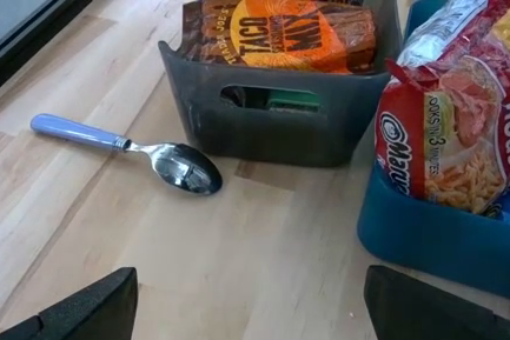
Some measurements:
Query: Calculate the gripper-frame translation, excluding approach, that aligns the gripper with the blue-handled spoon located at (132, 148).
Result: left by 7.1 cm / up by 0.8 cm
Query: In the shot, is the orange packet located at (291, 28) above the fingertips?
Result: yes
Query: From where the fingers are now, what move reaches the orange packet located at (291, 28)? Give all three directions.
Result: right by 3.7 cm / up by 8.5 cm / forward by 17.6 cm
